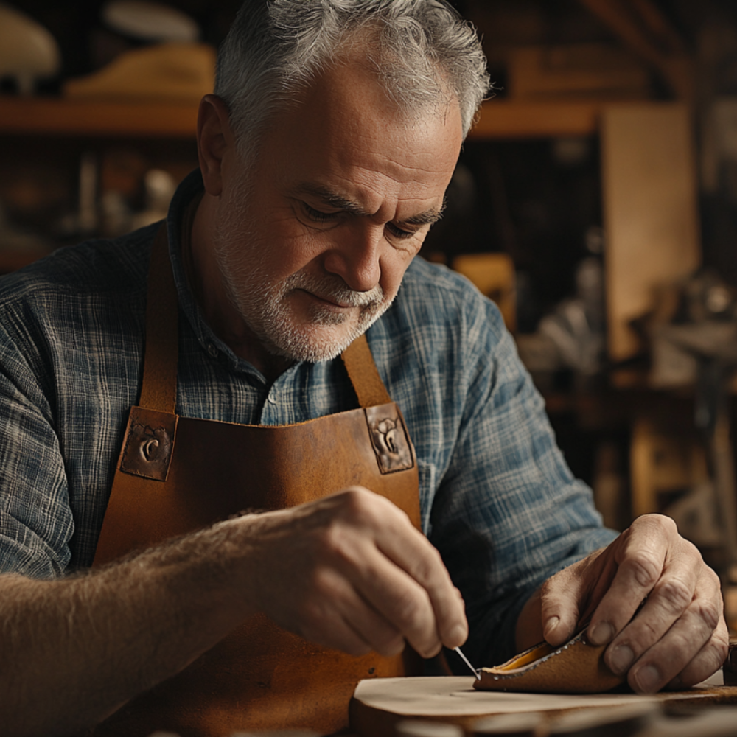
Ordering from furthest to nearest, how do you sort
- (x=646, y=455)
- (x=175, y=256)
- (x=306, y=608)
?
(x=646, y=455) → (x=175, y=256) → (x=306, y=608)

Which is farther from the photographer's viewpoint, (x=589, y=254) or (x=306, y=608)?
(x=589, y=254)

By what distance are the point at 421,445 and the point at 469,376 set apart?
0.17 metres

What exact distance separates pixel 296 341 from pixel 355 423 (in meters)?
0.18

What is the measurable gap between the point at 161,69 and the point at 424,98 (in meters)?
1.75

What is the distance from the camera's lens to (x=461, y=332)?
1512mm

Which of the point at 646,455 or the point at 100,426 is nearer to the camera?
the point at 100,426

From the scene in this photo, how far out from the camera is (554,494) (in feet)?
4.76

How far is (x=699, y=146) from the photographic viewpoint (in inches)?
109

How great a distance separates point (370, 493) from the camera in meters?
0.79

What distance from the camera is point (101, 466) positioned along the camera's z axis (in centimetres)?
122

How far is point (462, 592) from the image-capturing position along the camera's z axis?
1.44 m

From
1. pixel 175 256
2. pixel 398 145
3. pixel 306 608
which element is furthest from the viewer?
pixel 175 256

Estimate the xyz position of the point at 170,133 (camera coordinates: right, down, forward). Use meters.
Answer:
(-0.64, -0.77, 2.61)

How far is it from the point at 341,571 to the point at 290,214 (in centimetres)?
58

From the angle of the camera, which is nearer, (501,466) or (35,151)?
(501,466)

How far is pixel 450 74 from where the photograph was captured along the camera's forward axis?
122 centimetres

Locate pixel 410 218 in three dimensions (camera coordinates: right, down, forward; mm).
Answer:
(61, -221, 1183)

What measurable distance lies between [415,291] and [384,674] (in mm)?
689

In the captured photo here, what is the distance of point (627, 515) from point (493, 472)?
1.47 metres

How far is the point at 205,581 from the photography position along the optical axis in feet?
2.86

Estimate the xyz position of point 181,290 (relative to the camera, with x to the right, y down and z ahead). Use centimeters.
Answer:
(-31, -13, 132)

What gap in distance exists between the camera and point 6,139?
2777 mm
